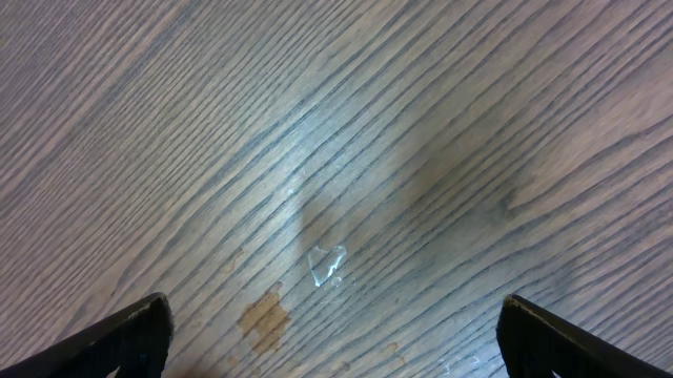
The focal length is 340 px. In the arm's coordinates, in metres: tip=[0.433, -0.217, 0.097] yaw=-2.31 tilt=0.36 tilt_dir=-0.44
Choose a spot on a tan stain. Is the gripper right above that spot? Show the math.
Tan stain: pixel (263, 317)
Spot straight below the gripper: (353, 233)
Gap right in the image ~ -0.054 m
Gap up in the image ~ -0.055 m
Image right, in the arm's axes = (cos(yaw), sin(yaw)) = (cos(-2.31), sin(-2.31)) = (-0.674, -0.739)
Image up, in the arm's axes = (-sin(yaw), cos(yaw)) = (0.739, -0.674)
Move = gap right * image right + gap up * image up = -0.054 * (-0.674, -0.739) + (-0.055) * (0.739, -0.674) = (-0.004, 0.077) m
Target = tip + move = (0.433, -0.217) + (-0.004, 0.077) = (0.429, -0.140) m
Length of the move = sqrt((-0.004)**2 + 0.077**2) = 0.077 m
Lined up (within 0.02 m)? 0.077 >= 0.02, so no
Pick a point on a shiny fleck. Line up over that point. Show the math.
Shiny fleck: pixel (328, 261)
Spot straight below the gripper: (353, 233)
Gap right in the image ~ -0.014 m
Gap up in the image ~ -0.017 m
Image right, in the arm's axes = (cos(yaw), sin(yaw)) = (cos(-2.31), sin(-2.31)) = (-0.674, -0.739)
Image up, in the arm's axes = (-sin(yaw), cos(yaw)) = (0.739, -0.674)
Move = gap right * image right + gap up * image up = -0.014 * (-0.674, -0.739) + (-0.017) * (0.739, -0.674) = (-0.003, 0.022) m
Target = tip + move = (0.433, -0.217) + (-0.003, 0.022) = (0.430, -0.195) m
Length of the move = sqrt((-0.003)**2 + 0.022**2) = 0.022 m
Lined up before moving (within 0.02 m)? 0.022 >= 0.02, so no
